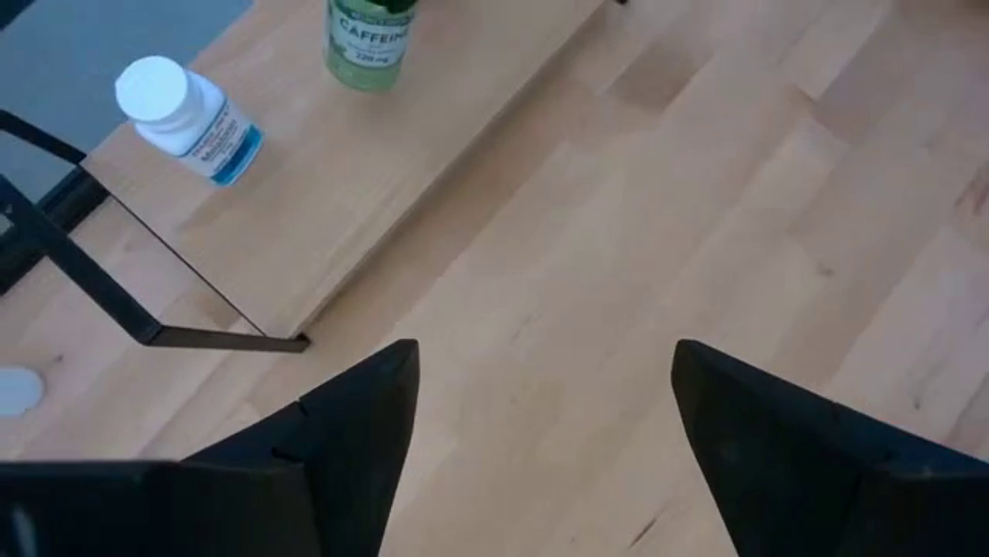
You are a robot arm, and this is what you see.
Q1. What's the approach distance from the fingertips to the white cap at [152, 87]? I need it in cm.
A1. 20.0 cm.

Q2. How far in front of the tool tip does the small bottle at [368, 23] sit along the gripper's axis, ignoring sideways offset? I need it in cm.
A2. 22.2 cm.

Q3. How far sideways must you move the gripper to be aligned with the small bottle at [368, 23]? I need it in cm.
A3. 8.6 cm left.

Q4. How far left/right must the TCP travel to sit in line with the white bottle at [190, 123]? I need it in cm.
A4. 18.9 cm left.

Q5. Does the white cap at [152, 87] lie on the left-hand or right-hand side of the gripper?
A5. Left.

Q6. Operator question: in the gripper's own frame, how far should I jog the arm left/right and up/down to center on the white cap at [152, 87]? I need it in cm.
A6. 20.4 cm left; 6.4 cm up.

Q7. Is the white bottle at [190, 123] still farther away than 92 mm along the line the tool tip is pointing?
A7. Yes.

